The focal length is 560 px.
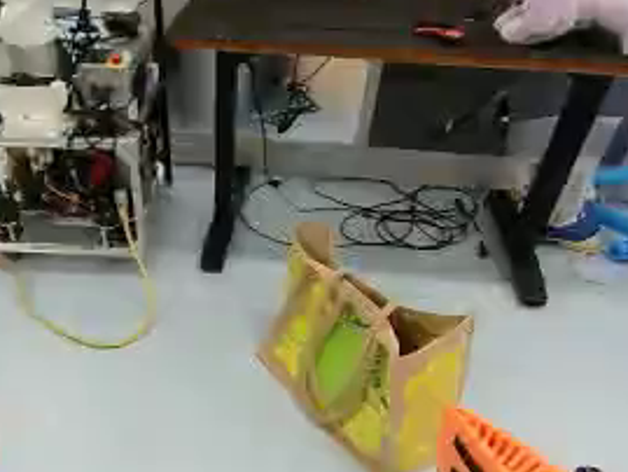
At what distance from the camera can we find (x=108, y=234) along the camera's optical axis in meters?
1.492

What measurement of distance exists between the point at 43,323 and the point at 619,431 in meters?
1.363

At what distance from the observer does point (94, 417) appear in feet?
3.714

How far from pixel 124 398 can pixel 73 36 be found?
33.83 inches

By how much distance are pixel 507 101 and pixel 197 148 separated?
3.342 ft

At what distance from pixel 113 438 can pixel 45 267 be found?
64.4 centimetres

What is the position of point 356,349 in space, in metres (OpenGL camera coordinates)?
(0.082, -0.233, -1.160)

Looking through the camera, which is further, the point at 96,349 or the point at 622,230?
the point at 622,230

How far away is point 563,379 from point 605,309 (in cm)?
33.9

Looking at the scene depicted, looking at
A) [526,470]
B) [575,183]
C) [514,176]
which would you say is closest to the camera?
[526,470]

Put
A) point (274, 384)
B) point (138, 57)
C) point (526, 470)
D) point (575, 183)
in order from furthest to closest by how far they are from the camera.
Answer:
point (575, 183) > point (138, 57) > point (274, 384) > point (526, 470)

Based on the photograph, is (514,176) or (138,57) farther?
(514,176)

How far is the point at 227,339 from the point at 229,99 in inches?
24.40

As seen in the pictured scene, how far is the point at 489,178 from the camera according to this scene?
2.081m

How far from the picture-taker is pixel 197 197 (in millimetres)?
1914

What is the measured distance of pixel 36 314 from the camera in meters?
1.363

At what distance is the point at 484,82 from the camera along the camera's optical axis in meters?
1.857

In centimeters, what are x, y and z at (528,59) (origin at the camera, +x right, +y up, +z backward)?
(41.0, 34.0, -124.0)

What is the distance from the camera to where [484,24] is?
55.58 inches

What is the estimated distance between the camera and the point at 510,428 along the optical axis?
126.1 centimetres

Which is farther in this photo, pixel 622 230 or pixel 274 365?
pixel 622 230

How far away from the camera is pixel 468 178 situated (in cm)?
208.8

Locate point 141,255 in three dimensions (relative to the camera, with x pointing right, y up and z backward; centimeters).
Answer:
(-47.8, -5.3, -149.6)
